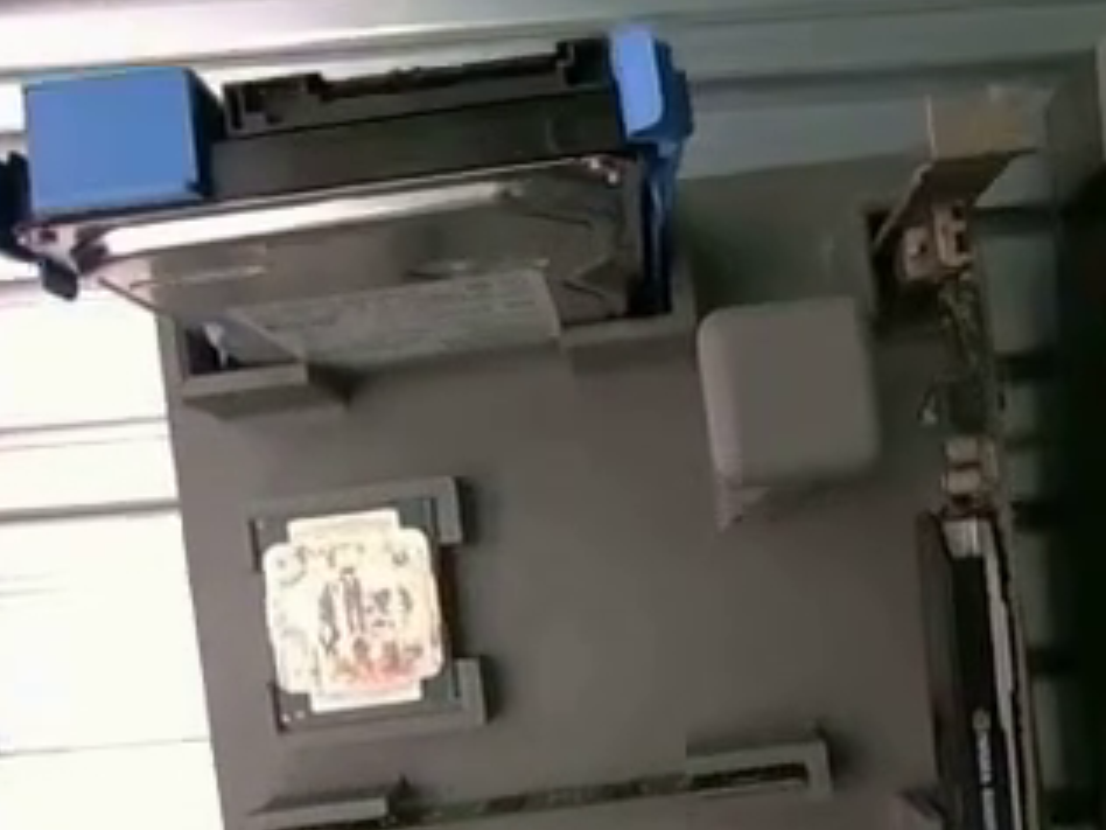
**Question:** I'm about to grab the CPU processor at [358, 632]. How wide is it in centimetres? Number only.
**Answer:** 4.5

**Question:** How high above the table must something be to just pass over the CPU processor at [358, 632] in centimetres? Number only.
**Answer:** 2.1

